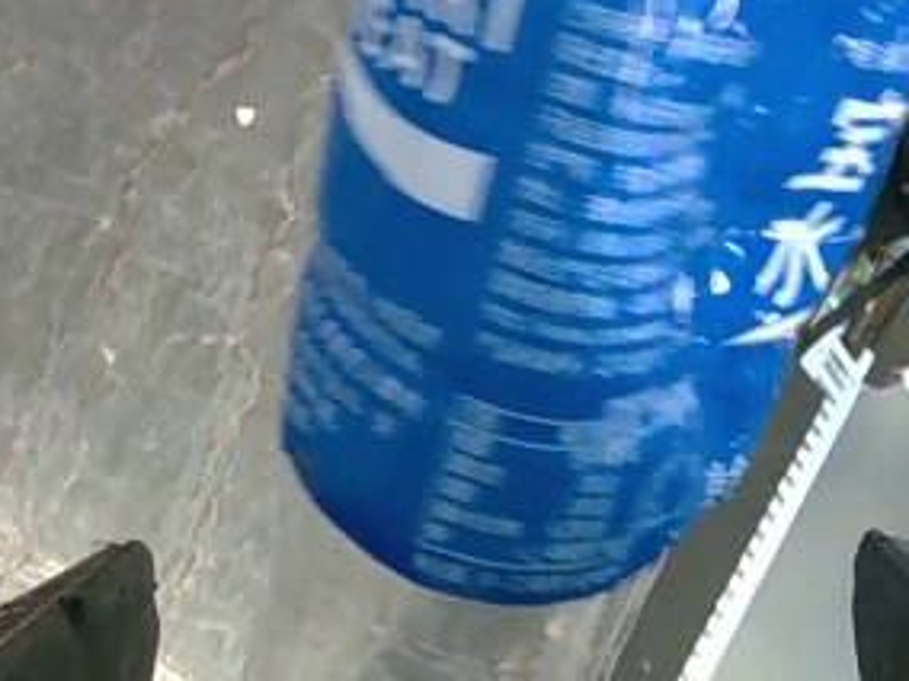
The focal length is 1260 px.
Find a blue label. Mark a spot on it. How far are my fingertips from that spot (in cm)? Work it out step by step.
Where the fingertips would meet: pixel (501, 569), depth: about 14.9 cm
Blue label: pixel (609, 145), depth: about 10.7 cm
Forward = object depth - fingertip depth = 10.7 - 14.9 = -4.2 cm
Right of the fingertips: about 1.0 cm
Down from the fingertips: about -4.2 cm
Straight-line distance = sqrt(forward^2 + right^2 + down^2) = sqrt((-4.2)^2 + 1.0^2 + (-4.2)^2) = 6.0 cm
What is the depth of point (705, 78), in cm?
10.8
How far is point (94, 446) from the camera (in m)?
0.369
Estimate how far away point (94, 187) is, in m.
0.384
